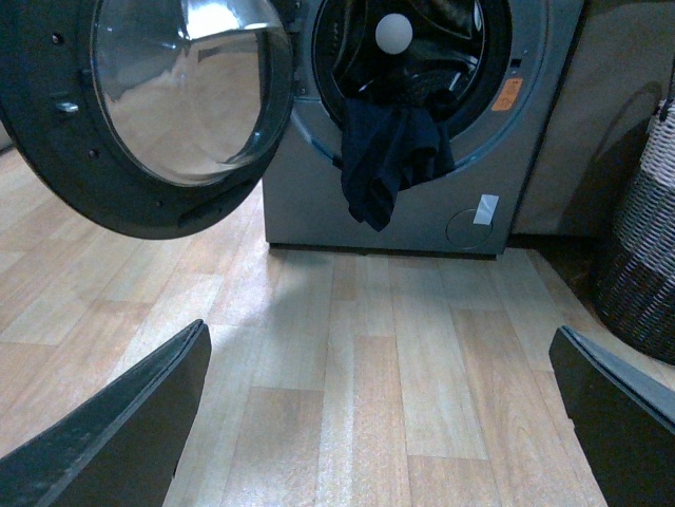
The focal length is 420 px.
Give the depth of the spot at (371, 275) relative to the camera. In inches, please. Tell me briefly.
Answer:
Close to 41.5 inches.
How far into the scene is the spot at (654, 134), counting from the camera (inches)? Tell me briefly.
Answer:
33.0 inches from the camera.
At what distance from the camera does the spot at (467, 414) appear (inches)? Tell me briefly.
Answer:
28.5 inches or so.
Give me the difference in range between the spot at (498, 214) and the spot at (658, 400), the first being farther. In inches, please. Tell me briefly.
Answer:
37.9 inches.
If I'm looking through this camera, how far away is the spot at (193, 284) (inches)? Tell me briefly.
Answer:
About 38.3 inches from the camera.
